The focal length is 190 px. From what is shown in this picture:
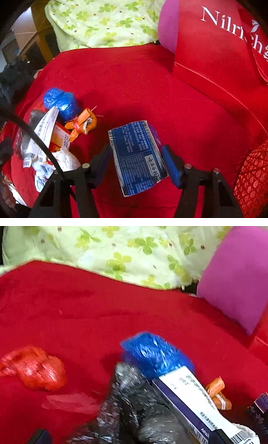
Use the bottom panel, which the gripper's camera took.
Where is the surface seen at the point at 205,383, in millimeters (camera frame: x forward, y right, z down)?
(270, 112, 71)

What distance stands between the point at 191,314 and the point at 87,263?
442mm

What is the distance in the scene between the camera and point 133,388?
148mm

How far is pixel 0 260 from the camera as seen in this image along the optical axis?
0.73m

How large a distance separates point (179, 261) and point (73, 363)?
2.359 feet

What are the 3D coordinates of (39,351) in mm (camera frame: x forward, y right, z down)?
(238, -132, 18)

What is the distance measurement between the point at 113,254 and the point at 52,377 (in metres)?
0.63

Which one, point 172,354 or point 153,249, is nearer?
point 172,354

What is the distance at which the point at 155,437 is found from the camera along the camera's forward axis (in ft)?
0.37

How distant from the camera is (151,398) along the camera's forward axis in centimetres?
14.1

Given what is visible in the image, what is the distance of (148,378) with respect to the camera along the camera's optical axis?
7.62 inches

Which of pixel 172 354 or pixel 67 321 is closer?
pixel 172 354

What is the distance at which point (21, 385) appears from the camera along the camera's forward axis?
8.93 inches

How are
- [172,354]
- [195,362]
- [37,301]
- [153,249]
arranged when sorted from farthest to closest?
[153,249]
[37,301]
[195,362]
[172,354]

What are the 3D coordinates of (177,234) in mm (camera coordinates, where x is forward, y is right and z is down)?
(797, 208, -497)

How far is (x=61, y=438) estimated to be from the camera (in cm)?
17.3

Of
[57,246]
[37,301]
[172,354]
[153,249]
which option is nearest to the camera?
[172,354]

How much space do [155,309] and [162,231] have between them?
0.55 metres

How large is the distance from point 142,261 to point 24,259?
56.1 cm

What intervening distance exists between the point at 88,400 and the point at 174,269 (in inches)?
28.65

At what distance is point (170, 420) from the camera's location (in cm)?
12.4

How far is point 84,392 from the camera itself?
0.764 ft
